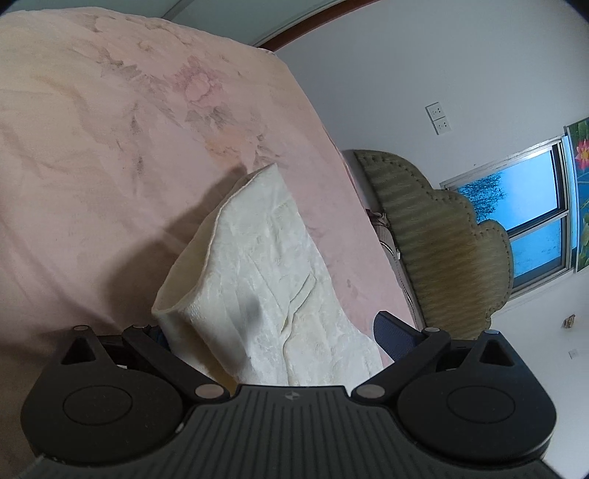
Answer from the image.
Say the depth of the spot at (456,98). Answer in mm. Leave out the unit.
1142
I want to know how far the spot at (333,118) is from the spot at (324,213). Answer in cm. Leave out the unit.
112.6
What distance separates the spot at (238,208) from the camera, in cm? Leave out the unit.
18.2
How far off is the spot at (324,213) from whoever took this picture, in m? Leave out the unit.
0.447
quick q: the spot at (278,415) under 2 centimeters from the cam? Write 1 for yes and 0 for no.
0
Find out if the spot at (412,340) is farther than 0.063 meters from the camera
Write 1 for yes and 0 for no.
1
